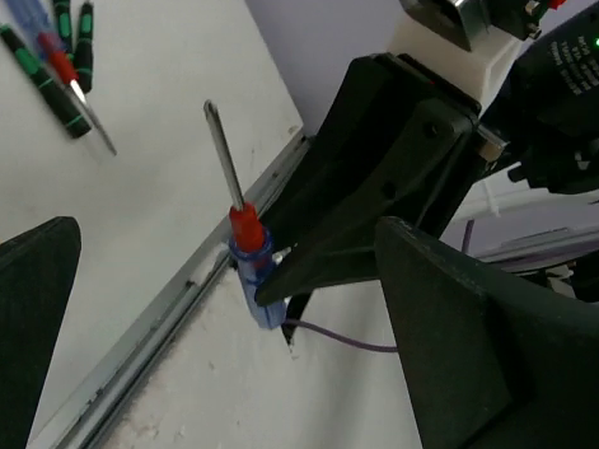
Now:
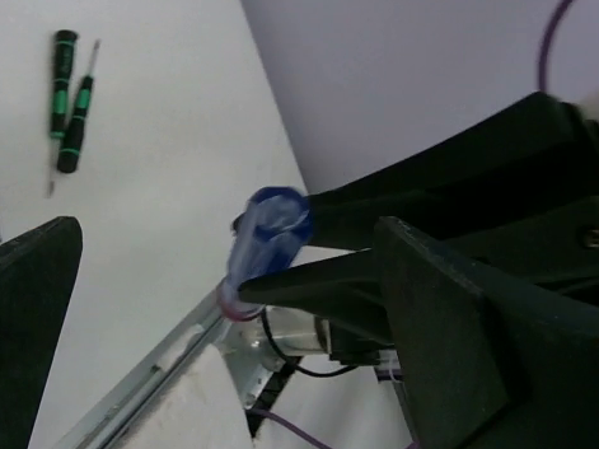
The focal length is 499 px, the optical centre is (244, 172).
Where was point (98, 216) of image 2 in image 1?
[117, 136]
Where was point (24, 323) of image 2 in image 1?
on the gripper
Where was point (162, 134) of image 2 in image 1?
[163, 61]
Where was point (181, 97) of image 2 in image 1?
[174, 26]
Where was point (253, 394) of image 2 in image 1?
[283, 303]
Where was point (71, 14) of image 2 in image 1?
out of view
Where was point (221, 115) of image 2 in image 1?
[214, 45]
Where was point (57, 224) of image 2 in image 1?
on the gripper
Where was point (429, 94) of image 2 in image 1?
hidden
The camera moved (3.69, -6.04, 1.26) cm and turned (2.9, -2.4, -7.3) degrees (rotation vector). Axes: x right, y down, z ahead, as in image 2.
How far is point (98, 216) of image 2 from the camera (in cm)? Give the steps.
In image 1: (117, 136)
Lens distortion: small
Corrected for the turn = (117, 136) rotated by (-2.9, 2.4, 7.3) degrees = (143, 147)
Disparity in y = 147 - 216 = -69 px
Pixels from centre = 147 - 172 = -25 px
Depth = (focal length * move down - pixels from centre * move ahead) / disparity = (499 * (-6.04) - (-25) * 1.26) / (-69) = (-3013.96 - (-31.5)) / (-69) = -2982.46 / (-69) = 43.2 cm
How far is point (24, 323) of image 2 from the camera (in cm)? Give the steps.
In image 1: it moves with the camera, so can't triangulate
Estimated depth ≈ 11.4 cm
